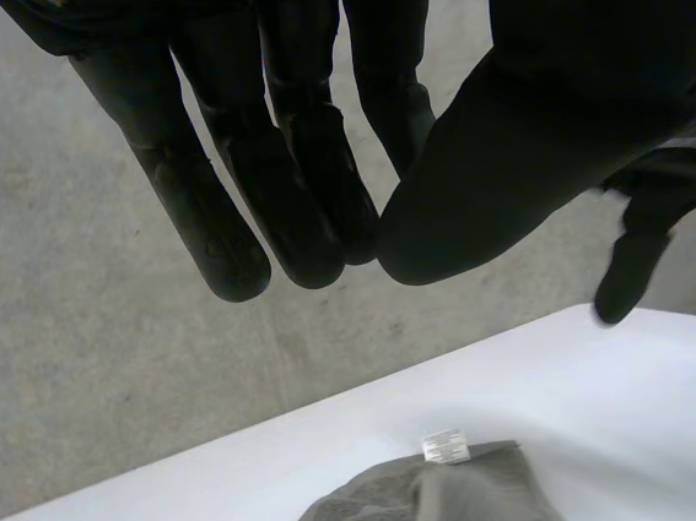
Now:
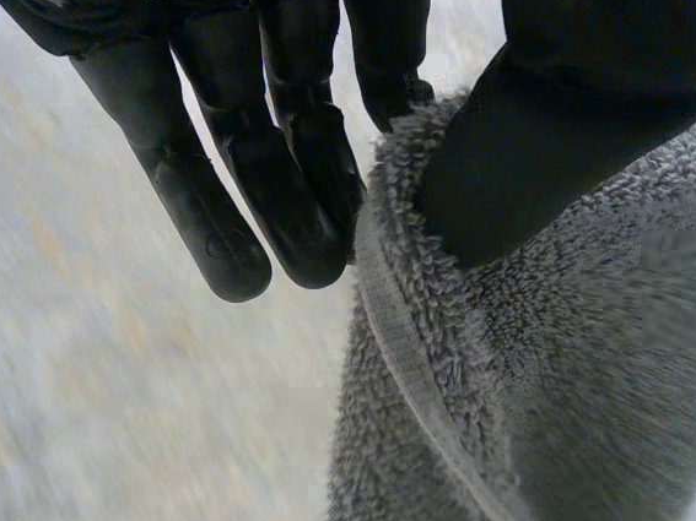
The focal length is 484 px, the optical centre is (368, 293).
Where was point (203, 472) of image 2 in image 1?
[15, 323]
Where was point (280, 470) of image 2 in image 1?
[99, 337]
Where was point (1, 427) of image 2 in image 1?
out of view
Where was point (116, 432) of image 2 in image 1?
out of view
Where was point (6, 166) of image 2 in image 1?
out of view
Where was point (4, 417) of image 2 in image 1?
out of view
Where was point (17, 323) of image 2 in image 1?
out of view
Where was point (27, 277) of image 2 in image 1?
out of view
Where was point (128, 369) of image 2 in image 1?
out of view
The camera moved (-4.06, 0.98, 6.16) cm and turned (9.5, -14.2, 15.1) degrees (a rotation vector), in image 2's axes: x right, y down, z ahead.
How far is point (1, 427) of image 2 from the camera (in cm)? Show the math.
Match in image 1: out of view, so can't triangulate
Estimated depth: about 56.8 cm
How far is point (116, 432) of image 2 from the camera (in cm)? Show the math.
Match in image 1: out of view, so can't triangulate
Estimated depth: about 58.8 cm
